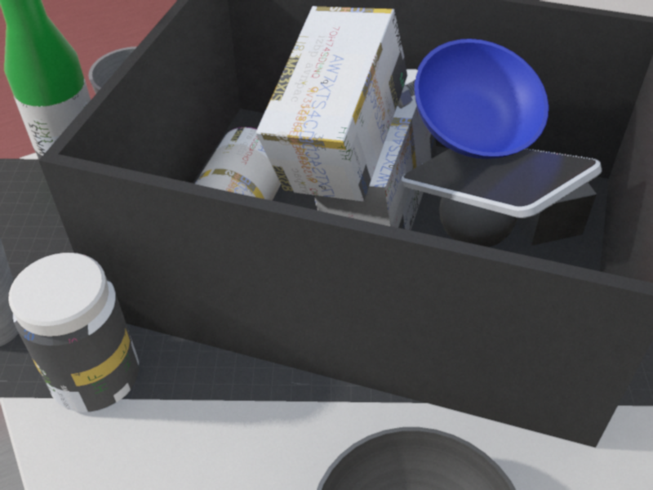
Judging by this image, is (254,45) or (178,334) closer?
(178,334)

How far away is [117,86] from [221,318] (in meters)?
0.189

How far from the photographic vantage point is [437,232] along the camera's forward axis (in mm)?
680

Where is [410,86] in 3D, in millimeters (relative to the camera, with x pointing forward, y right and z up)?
(632, 71, 132)

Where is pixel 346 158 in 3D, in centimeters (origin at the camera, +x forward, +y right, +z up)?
(52.7, 1.4, 6.0)

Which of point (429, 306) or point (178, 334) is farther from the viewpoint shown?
point (178, 334)

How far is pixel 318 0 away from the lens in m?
0.683

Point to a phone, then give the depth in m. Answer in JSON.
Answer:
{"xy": [504, 180], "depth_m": 0.539}

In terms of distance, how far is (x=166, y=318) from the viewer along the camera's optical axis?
59.3 centimetres

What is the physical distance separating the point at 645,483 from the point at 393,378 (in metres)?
0.186

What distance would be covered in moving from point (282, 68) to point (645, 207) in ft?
1.268

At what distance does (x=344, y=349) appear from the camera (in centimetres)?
54.7

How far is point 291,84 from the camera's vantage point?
55.2cm

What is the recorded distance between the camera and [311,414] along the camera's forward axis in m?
0.560

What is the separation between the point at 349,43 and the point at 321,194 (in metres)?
0.115

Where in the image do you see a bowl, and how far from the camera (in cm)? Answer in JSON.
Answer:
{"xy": [480, 99], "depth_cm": 61.2}

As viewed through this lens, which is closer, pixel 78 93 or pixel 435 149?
pixel 78 93

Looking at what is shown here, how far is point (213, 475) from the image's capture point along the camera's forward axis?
1.734 feet

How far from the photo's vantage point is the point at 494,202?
0.514 meters
